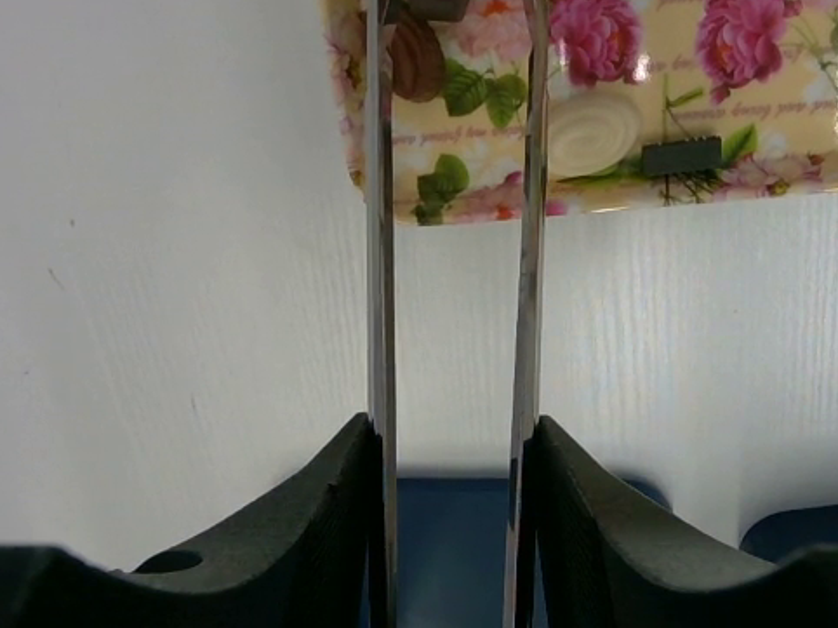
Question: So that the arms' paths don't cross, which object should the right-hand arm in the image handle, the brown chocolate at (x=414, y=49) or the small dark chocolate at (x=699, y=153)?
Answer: the small dark chocolate

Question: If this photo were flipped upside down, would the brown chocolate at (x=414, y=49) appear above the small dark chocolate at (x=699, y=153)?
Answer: no

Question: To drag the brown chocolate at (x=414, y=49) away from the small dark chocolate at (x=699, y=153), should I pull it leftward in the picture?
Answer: yes

